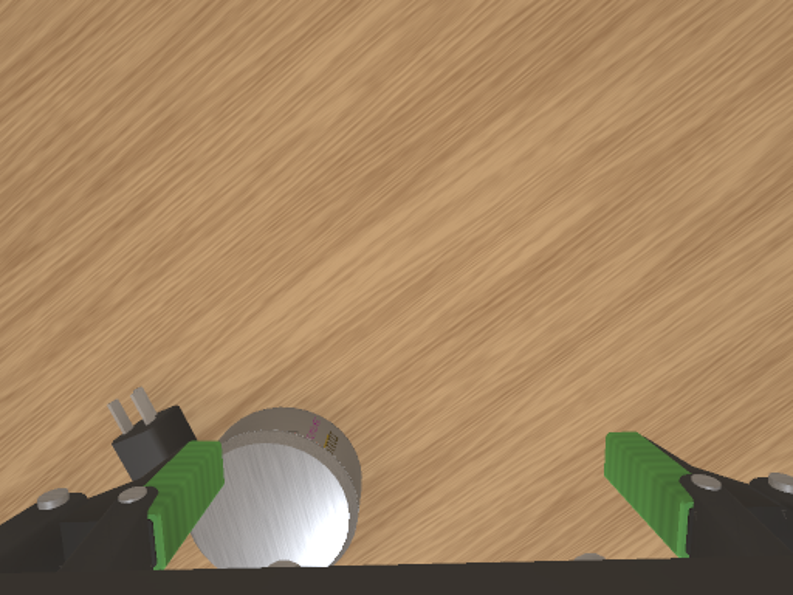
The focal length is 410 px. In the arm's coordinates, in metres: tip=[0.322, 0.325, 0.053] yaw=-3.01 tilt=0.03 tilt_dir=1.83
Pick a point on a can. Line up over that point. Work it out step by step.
Can: pixel (282, 493)
Spot straight below the gripper: (402, 338)
Gap right in the image ≈ -0.059 m
Gap up in the image ≈ -0.066 m
Image right, in the arm's axes = (cos(yaw), sin(yaw)) = (cos(-3.01), sin(-3.01)) = (-0.991, -0.131)
Image up, in the arm's axes = (-sin(yaw), cos(yaw)) = (0.131, -0.991)
Move = gap right × image right + gap up × image up = -0.059 × (-0.991, -0.131) + (-0.066) × (0.131, -0.991) = (0.050, 0.073) m
Goal = tip + move = (0.322, 0.325) + (0.050, 0.073) = (0.372, 0.398) m
Distance to move = √(0.050² + 0.073²) = 0.088 m
Already lined up (within 0.02 m)? 0.088 ≥ 0.02, so no
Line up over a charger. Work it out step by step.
Charger: pixel (149, 437)
Spot straight below the gripper: (402, 338)
Gap right in the image ≈ -0.124 m
Gap up in the image ≈ -0.039 m
Image right, in the arm's axes = (cos(yaw), sin(yaw)) = (cos(-3.01), sin(-3.01)) = (-0.991, -0.131)
Image up, in the arm's axes = (-sin(yaw), cos(yaw)) = (0.131, -0.991)
Move = gap right × image right + gap up × image up = -0.124 × (-0.991, -0.131) + (-0.039) × (0.131, -0.991) = (0.118, 0.055) m
Goal = tip + move = (0.322, 0.325) + (0.118, 0.055) = (0.440, 0.380) m
Distance to move = √(0.118² + 0.055²) = 0.130 m
Already lined up (within 0.02 m)? 0.130 ≥ 0.02, so no
